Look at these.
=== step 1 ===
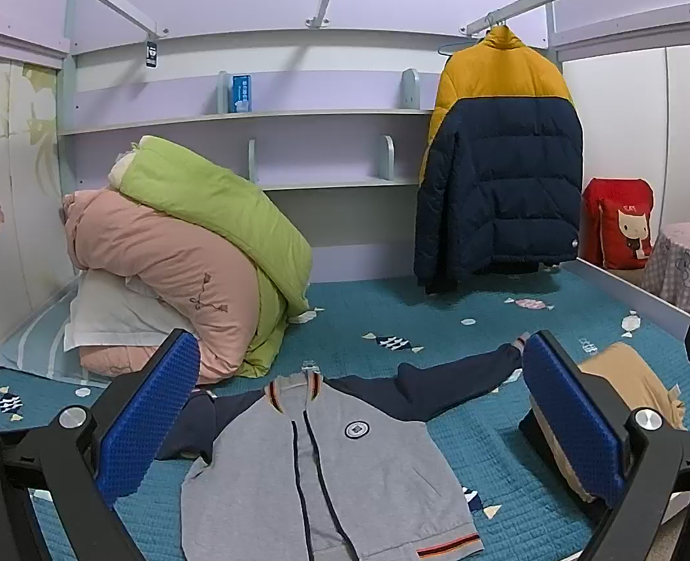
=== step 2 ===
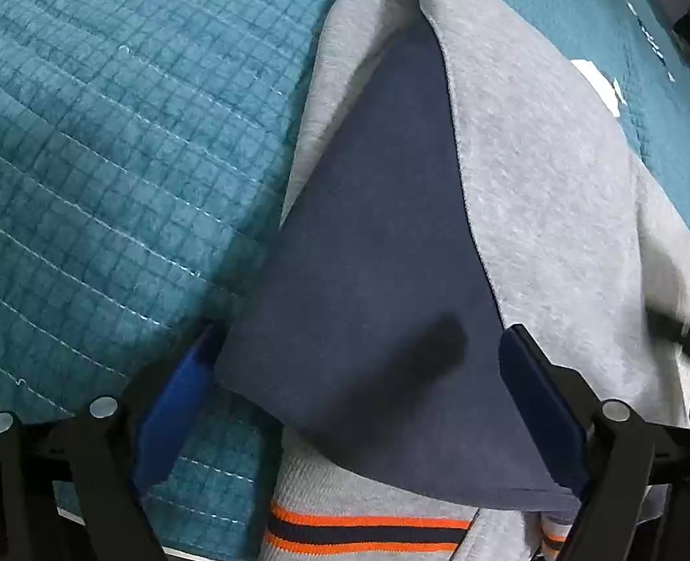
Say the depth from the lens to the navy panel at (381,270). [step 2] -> approx. 12.1 centimeters
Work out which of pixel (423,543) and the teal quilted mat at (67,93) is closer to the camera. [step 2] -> the teal quilted mat at (67,93)
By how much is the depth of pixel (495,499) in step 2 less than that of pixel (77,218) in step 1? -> 70.5 centimeters
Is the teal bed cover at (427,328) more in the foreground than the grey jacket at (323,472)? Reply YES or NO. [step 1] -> NO
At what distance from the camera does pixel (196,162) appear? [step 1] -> approx. 101.4 centimeters
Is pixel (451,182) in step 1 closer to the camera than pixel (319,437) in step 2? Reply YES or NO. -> NO
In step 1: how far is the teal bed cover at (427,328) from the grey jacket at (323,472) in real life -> approx. 61.2 centimeters
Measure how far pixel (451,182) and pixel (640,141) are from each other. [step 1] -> approx. 140.1 centimeters
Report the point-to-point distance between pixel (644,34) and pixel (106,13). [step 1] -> approx. 186.3 centimeters
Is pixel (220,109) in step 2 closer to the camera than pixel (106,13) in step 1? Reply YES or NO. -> YES
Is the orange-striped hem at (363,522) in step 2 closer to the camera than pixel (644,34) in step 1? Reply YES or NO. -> YES
